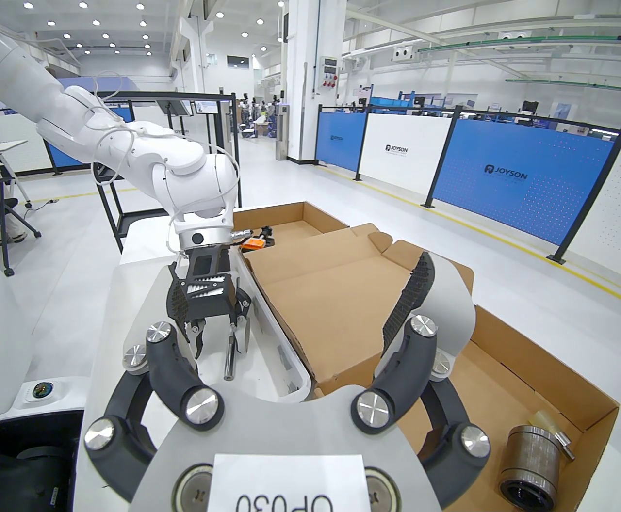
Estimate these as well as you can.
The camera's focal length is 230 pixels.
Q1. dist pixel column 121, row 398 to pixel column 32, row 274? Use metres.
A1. 2.36

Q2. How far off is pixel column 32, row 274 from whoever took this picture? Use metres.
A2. 1.62

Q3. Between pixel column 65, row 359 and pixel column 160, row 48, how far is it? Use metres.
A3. 7.31

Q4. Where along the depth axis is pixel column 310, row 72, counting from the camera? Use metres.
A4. 4.17

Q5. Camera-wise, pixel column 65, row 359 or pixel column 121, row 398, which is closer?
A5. pixel column 121, row 398

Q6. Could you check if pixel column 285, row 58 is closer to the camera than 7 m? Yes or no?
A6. Yes.

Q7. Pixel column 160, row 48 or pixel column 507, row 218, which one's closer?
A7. pixel column 507, row 218

